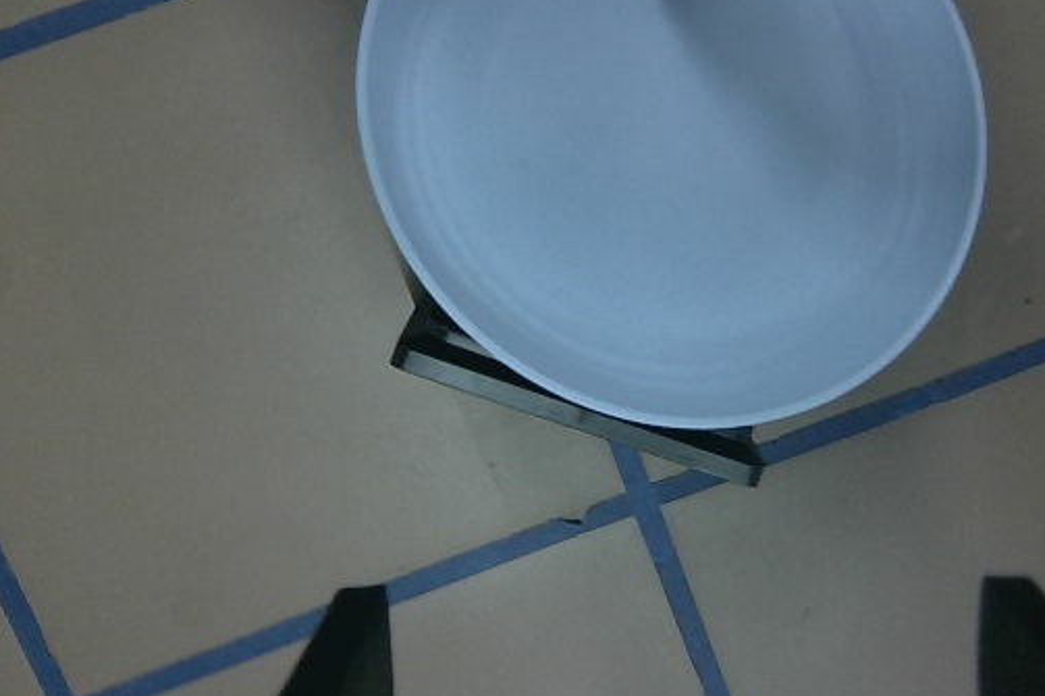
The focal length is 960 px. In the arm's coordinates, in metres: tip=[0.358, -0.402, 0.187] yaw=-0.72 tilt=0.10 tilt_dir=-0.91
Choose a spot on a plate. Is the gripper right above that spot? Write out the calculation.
Plate: pixel (672, 111)
Where the gripper would land: (597, 389)
Error right in the image ≈ 0.031 m
Error up in the image ≈ 0.087 m
Image right, in the arm's axes = (cos(yaw), sin(yaw)) = (cos(-0.72), sin(-0.72)) = (0.752, -0.659)
Image up, in the arm's axes = (-sin(yaw), cos(yaw)) = (0.659, 0.752)
Move = error right × image right + error up × image up = 0.031 × (0.752, -0.659) + 0.087 × (0.659, 0.752) = (0.081, 0.045) m
New position = tip + move = (0.358, -0.402) + (0.081, 0.045) = (0.439, -0.357) m
Distance to move = √(0.081² + 0.045²) = 0.093 m
Lined up (within 0.02 m)? 0.093 ≥ 0.02, so no
